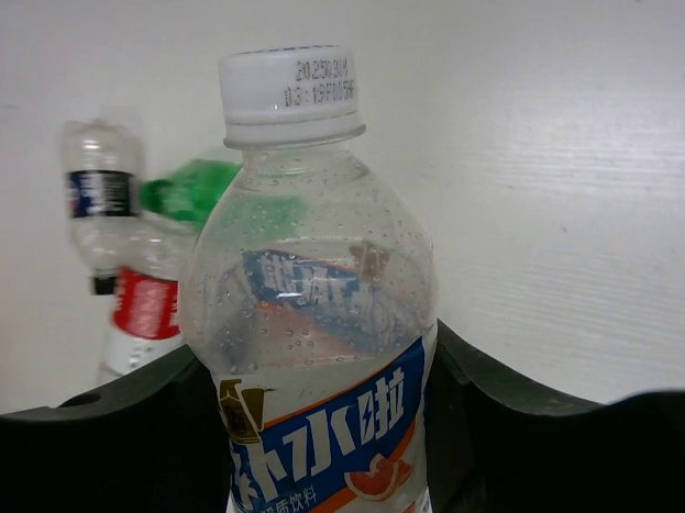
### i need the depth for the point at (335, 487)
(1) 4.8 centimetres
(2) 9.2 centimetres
2

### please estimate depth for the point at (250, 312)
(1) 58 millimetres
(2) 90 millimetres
2

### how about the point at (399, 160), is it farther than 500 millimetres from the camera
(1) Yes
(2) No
2

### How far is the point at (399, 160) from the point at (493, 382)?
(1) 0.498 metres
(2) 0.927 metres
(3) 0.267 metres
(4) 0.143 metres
3

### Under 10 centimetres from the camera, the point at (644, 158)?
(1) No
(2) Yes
1

